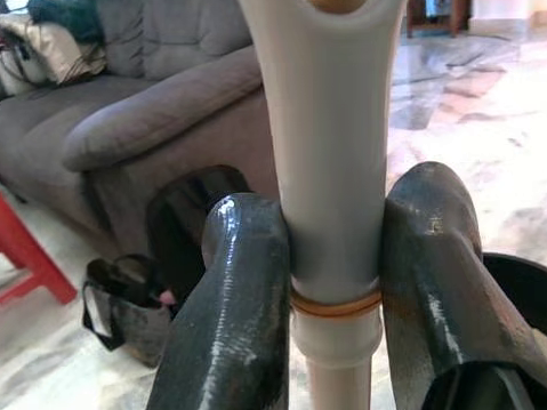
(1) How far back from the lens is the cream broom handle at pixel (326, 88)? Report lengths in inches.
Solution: 2.7
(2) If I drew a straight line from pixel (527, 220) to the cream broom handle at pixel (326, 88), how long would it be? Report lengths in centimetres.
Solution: 130.2
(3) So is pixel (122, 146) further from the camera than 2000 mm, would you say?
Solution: no
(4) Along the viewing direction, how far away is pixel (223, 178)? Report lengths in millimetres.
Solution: 1037
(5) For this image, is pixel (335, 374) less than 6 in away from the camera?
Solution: yes
